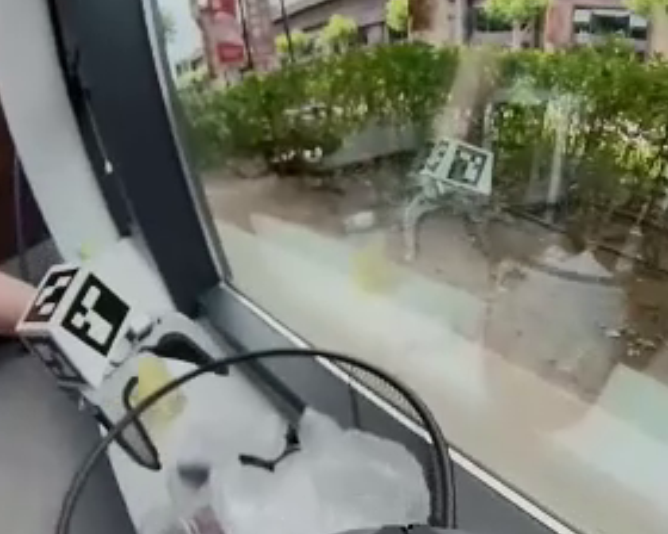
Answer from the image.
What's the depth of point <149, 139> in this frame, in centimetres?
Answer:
64cm.
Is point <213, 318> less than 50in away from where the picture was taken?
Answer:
Yes.
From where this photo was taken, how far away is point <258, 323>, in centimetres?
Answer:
67cm.
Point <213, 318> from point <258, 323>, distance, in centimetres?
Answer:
11cm.
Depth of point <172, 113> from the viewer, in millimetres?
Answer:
646mm.
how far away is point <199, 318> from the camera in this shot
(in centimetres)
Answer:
79cm.
